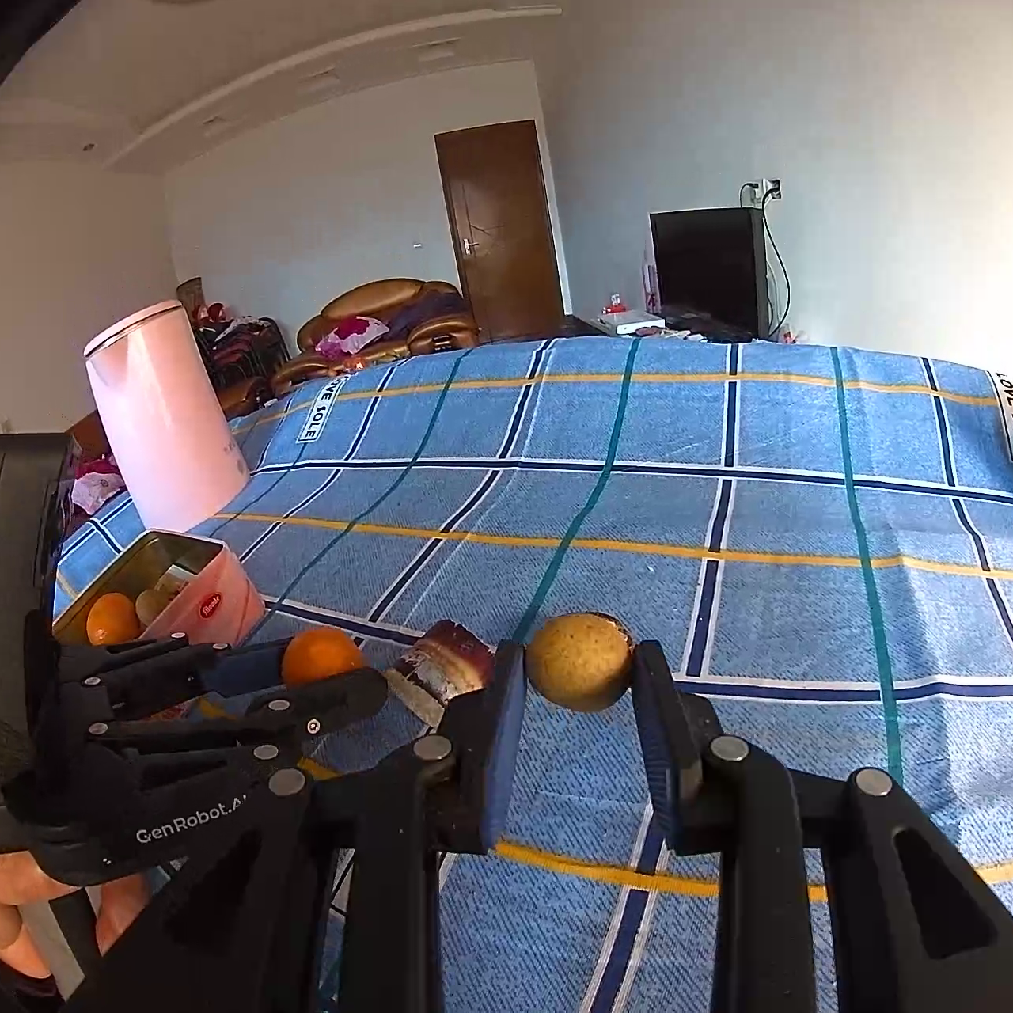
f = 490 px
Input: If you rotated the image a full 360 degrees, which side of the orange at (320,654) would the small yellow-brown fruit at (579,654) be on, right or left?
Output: Right
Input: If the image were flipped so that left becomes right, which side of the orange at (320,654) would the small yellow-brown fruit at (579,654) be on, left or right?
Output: Left
